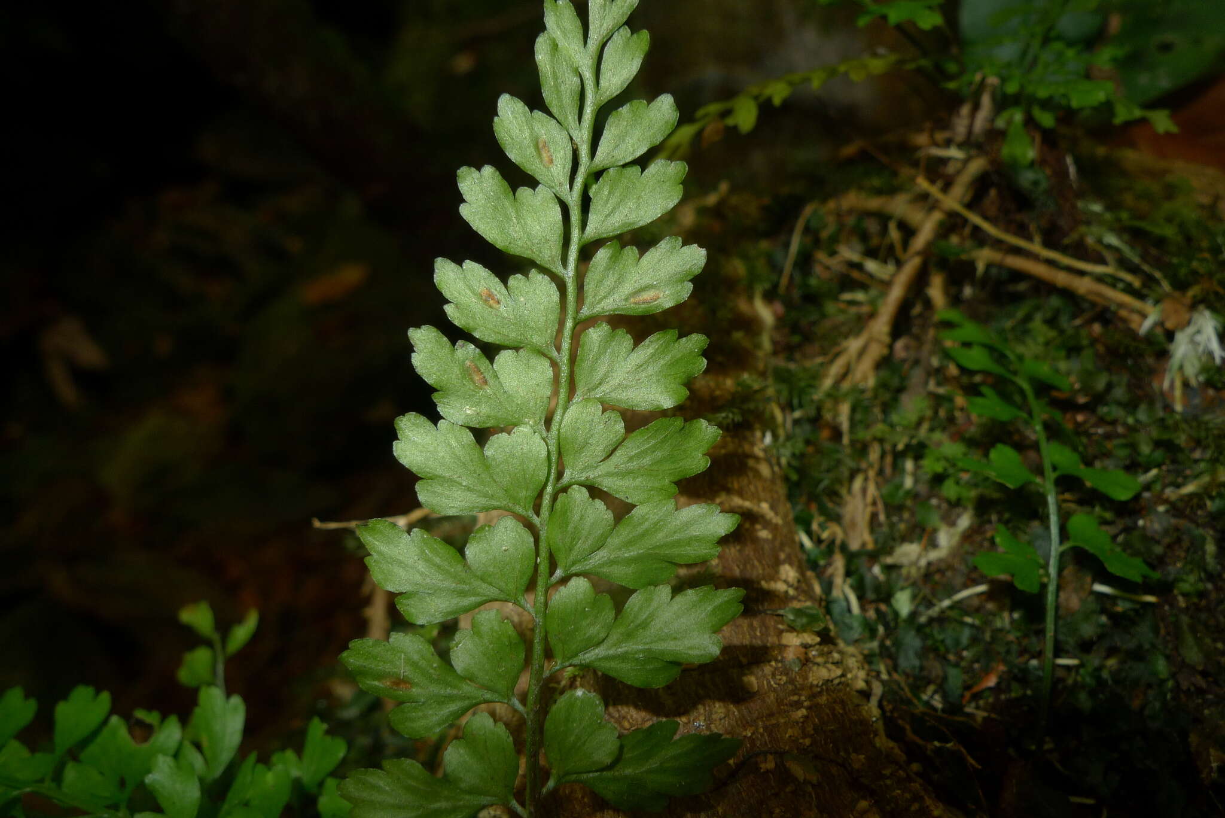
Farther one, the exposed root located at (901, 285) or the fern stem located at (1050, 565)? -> The exposed root.
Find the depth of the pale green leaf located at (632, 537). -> 9.4 centimetres.
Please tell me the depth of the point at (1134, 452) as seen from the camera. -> 12.4 centimetres.
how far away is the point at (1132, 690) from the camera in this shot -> 11.1 centimetres.
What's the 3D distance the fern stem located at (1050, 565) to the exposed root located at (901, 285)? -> 5.2 centimetres.
